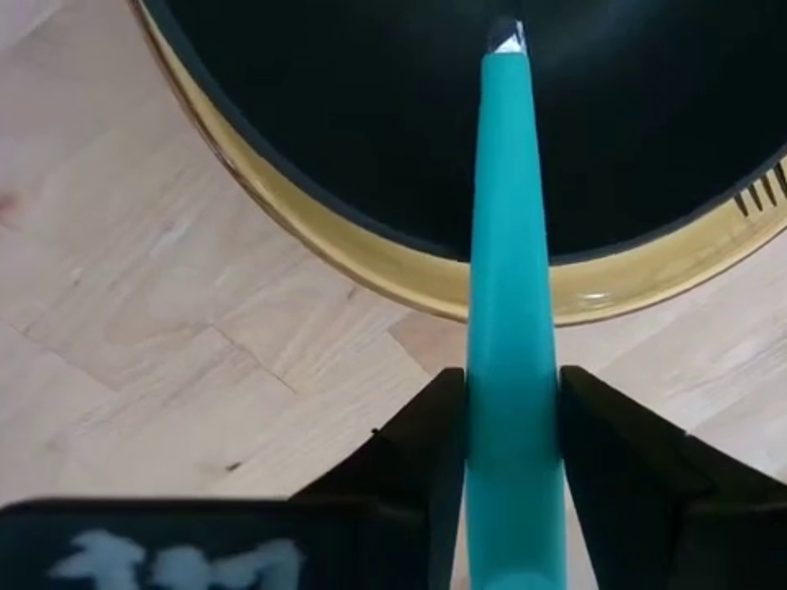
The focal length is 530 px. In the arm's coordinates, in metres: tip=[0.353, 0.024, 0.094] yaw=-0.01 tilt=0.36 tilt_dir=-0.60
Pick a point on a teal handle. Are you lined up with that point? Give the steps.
Teal handle: at (514, 500)
Going straight down, the gripper lands at: (510, 387)
Offset right in the image ≈ -0.009 m
Offset up in the image ≈ -0.001 m
Image right, in the arm's axes = (cos(yaw), sin(yaw)) = (cos(-0.01), sin(-0.01)) = (1.000, -0.010)
Image up, in the arm's axes = (-sin(yaw), cos(yaw)) = (0.010, 1.000)
Move = offset right × image right + offset up × image up = -0.009 × (1.000, -0.010) + (-0.001) × (0.010, 1.000) = (-0.009, -0.001) m
New position = tip + move = (0.353, 0.024) + (-0.009, -0.001) = (0.344, 0.023) m
Length of the move = √((-0.009)² + (-0.001)²) = 0.009 m
Lined up (within 0.02 m)? 0.009 < 0.02, so yes
